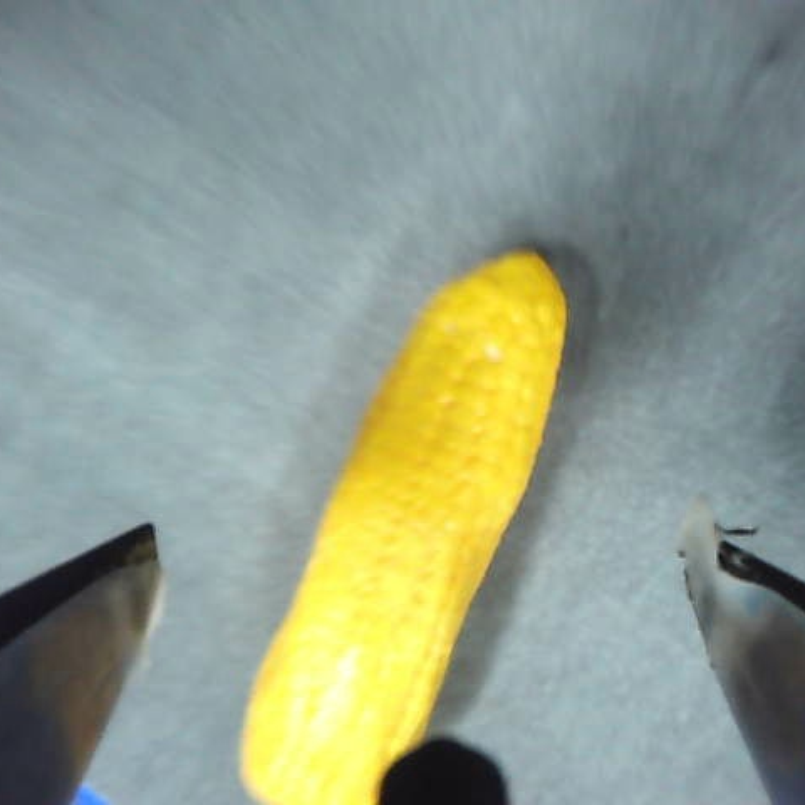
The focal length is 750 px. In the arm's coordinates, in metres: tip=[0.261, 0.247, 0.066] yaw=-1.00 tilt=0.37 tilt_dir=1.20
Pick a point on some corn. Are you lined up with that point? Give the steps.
Corn: pixel (418, 522)
Spot straight below the gripper: (453, 518)
Offset right in the image ≈ -0.006 m
Offset up in the image ≈ -0.001 m
Image right, in the arm's axes = (cos(yaw), sin(yaw)) = (cos(-1.00), sin(-1.00)) = (0.540, -0.841)
Image up, in the arm's axes = (-sin(yaw), cos(yaw)) = (0.841, 0.540)
Move = offset right · image right + offset up · image up = -0.006 · (0.540, -0.841) + (-0.001) · (0.841, 0.540) = (-0.004, 0.005) m
New position = tip + move = (0.261, 0.247) + (-0.004, 0.005) = (0.257, 0.252) m
Length of the move = √((-0.004)² + 0.005²) = 0.006 m
Lined up (within 0.02 m)? 0.006 < 0.02, so yes
